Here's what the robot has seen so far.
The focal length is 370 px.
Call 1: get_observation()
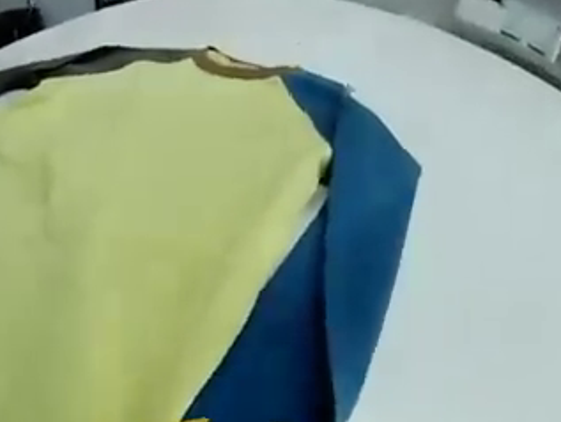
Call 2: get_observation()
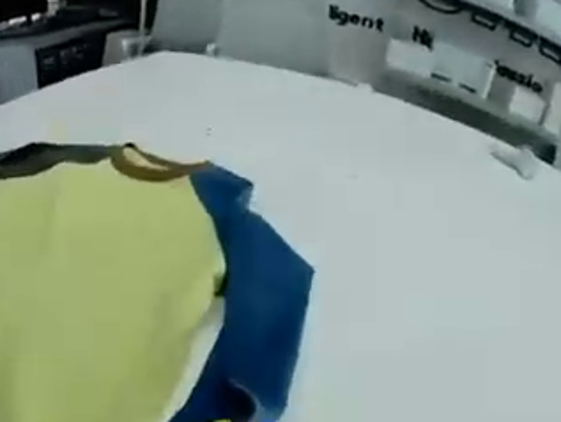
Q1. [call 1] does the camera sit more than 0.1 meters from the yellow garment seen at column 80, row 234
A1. yes

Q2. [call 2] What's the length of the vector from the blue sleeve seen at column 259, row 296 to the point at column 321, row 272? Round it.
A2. Straight line: 0.08 meters.

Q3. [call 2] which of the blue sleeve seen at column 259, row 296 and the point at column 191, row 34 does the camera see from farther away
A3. The point at column 191, row 34, it's more distant.

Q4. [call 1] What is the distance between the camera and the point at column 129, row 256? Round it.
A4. About 0.20 meters.

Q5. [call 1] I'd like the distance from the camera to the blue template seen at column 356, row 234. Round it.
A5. 0.23 meters or so.

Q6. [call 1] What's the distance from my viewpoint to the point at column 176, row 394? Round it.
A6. About 0.14 meters from the camera.

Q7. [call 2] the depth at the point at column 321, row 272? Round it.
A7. The point at column 321, row 272 sits about 0.34 meters away.

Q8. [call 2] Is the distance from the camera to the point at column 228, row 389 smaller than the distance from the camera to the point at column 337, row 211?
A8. yes

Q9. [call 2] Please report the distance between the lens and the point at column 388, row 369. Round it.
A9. That's 0.26 meters.

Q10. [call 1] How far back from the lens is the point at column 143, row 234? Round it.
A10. Somewhere near 0.21 meters.

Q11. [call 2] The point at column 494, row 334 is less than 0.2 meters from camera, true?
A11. no

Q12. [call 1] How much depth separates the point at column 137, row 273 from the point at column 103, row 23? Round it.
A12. Close to 0.39 meters.

